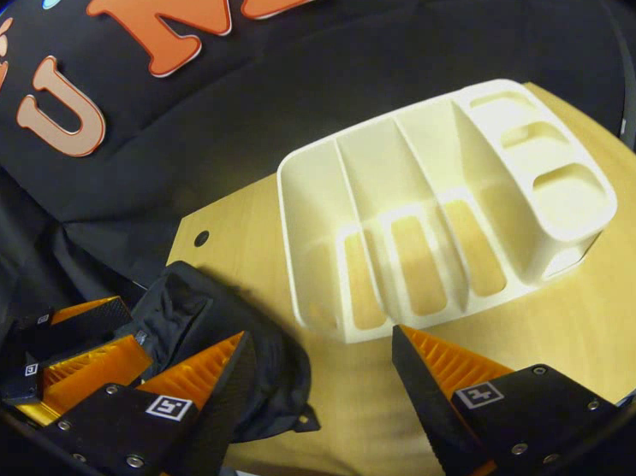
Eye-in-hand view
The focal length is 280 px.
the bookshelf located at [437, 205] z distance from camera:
16 in
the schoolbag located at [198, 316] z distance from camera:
16 in
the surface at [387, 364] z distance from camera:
12 in
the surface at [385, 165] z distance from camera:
14 in
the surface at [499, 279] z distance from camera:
12 in
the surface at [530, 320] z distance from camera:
10 in
